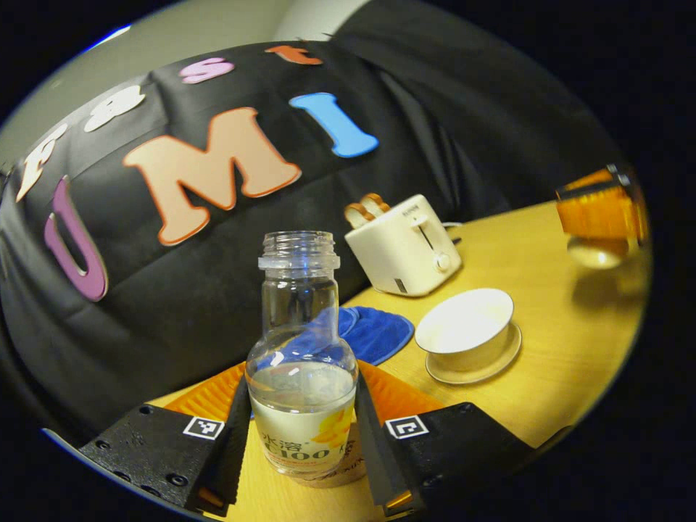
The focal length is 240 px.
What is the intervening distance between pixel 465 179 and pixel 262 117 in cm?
66.9

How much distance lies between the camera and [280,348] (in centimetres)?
9.9

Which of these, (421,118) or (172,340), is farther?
(421,118)

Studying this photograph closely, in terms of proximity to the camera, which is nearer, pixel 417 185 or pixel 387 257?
pixel 387 257

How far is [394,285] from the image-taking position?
0.45 m

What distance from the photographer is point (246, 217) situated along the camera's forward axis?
46.4cm

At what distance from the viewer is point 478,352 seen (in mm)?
155

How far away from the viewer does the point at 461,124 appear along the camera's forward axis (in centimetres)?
52.1

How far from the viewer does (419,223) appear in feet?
1.21

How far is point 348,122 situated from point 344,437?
0.76 m

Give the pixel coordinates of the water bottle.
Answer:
(301, 391)

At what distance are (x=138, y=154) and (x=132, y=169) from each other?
0.05m

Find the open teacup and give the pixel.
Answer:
(467, 335)

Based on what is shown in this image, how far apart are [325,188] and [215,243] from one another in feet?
0.98

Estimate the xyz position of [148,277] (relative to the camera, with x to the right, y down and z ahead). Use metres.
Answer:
(-0.440, 0.040, 0.374)

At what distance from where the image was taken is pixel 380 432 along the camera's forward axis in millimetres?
65

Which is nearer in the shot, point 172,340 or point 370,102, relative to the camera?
point 172,340

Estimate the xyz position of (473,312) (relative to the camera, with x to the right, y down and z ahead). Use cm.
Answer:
(11.8, 5.2, 18.8)

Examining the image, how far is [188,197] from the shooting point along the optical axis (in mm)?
405
